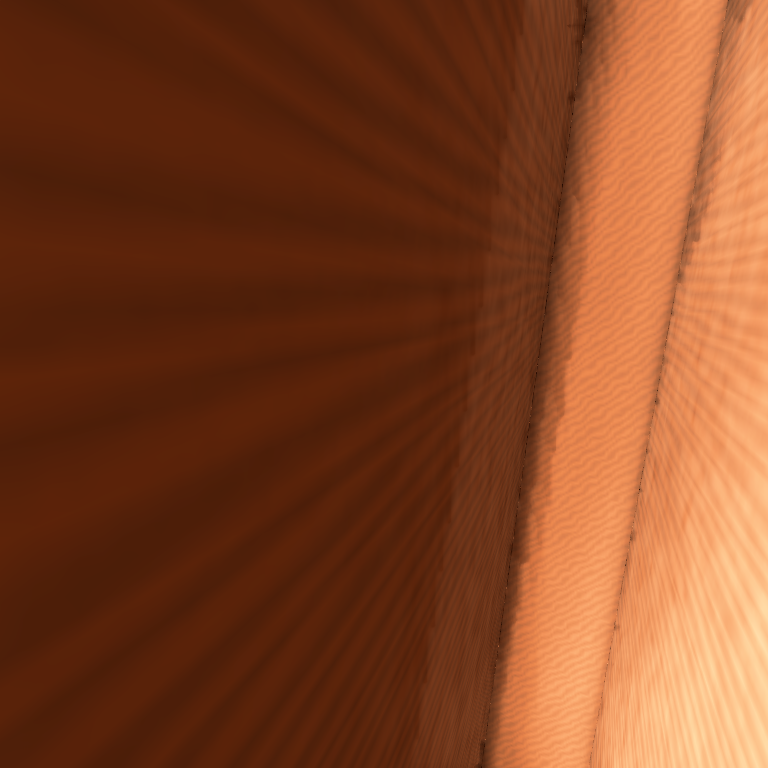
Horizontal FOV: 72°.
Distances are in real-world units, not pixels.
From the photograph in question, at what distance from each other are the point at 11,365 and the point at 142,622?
0.06 meters

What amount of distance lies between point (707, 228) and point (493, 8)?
606 mm

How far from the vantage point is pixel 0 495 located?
7.5cm

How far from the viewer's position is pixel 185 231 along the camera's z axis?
0.10m

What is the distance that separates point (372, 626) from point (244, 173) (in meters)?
0.21

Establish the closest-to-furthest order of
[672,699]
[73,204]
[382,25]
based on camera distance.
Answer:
[73,204], [382,25], [672,699]

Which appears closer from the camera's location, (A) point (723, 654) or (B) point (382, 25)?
(B) point (382, 25)

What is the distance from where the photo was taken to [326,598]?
193 mm

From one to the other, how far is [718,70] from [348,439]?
3.340 feet

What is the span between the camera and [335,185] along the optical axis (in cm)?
15.4

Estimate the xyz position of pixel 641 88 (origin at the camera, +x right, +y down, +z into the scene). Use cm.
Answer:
(45.2, -51.8, 92.3)

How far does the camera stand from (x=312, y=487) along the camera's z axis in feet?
0.55

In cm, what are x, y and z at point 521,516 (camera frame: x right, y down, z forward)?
(28.8, 27.8, 110.4)

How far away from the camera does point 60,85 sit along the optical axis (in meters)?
0.07

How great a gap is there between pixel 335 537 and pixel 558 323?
36.33 inches

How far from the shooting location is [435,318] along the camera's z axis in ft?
0.92

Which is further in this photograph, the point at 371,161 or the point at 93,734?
the point at 371,161

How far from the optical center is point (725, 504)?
0.49 m

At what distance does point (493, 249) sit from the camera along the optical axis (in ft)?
1.35

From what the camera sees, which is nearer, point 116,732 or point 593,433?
point 116,732

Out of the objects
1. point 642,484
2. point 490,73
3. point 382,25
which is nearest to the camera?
point 382,25

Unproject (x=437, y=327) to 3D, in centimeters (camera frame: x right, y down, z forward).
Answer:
(2.9, -3.1, 28.6)

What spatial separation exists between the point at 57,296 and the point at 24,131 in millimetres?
22
